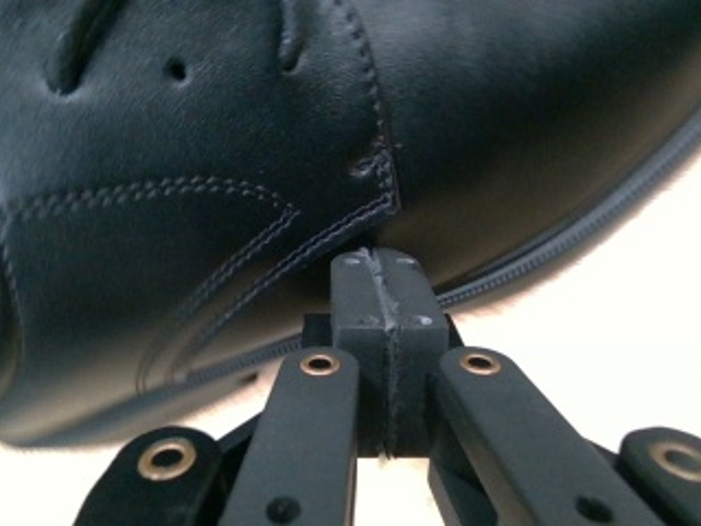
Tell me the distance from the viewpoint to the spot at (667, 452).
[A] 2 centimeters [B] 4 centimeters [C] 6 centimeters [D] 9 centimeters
[C] 6 centimeters
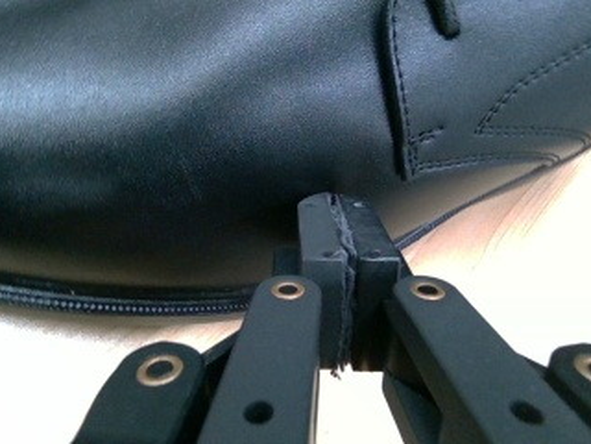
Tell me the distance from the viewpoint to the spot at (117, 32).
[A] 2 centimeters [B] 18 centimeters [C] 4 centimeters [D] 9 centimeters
[D] 9 centimeters
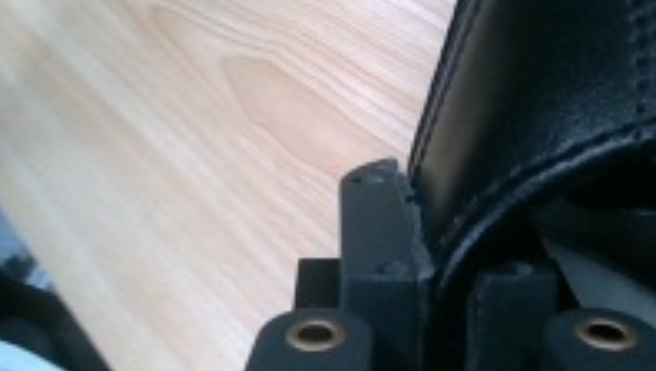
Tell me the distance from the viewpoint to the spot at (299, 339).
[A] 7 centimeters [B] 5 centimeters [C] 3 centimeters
[A] 7 centimeters
